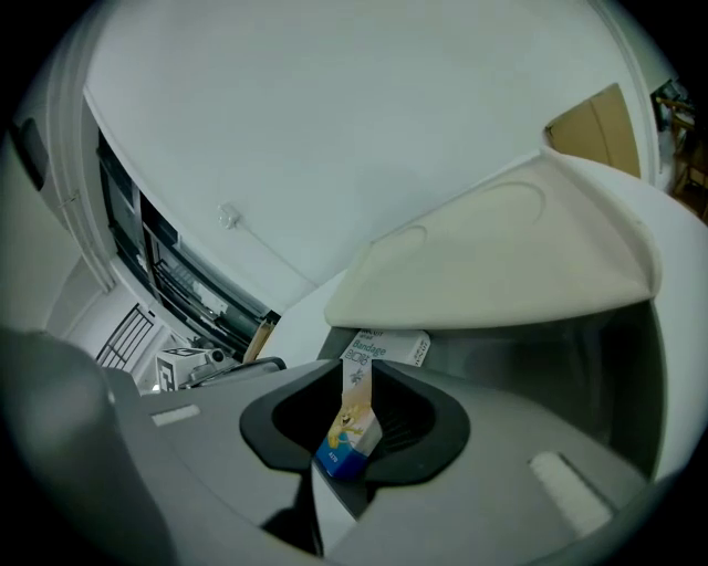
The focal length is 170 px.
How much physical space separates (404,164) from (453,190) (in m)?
0.167

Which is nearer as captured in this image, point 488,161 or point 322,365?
point 322,365

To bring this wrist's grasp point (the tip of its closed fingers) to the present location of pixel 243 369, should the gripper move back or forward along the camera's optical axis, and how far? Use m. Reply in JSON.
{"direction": "forward", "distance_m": 0.049}

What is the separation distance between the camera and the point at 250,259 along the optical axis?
2.395 feet

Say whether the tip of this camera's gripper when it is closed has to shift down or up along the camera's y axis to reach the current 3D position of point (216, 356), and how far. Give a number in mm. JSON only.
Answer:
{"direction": "down", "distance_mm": 66}

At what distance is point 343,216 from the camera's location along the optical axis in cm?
54.2

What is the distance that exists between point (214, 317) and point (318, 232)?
2.292 m

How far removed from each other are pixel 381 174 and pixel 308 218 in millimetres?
290

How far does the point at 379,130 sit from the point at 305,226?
0.394m

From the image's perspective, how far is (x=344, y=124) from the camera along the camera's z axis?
365mm

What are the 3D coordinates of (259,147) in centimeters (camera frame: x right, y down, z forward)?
(-32.3, -43.3, 41.8)

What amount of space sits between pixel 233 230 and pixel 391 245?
0.776 m

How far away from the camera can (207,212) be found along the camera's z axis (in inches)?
23.38

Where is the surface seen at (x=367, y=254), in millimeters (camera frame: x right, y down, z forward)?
(13, -32, 216)

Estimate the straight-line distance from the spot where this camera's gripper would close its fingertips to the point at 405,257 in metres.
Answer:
0.098

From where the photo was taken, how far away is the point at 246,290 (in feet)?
2.810

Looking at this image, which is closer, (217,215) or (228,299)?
(217,215)

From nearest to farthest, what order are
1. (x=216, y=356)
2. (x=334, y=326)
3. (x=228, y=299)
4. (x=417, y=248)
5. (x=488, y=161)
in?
(x=417, y=248) < (x=334, y=326) < (x=216, y=356) < (x=488, y=161) < (x=228, y=299)

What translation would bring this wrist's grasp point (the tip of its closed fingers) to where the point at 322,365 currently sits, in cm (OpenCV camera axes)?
(-1.4, -0.1, -1.3)

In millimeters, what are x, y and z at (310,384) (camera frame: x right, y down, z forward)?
(-23, 52, 72)

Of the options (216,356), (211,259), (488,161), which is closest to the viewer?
(216,356)

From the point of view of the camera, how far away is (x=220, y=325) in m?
1.840

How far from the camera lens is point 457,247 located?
0.105 metres

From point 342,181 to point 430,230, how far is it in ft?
1.417

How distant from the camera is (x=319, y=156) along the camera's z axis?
1.411 ft

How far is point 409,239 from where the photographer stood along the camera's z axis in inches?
6.44

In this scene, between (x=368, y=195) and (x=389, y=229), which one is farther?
(x=389, y=229)
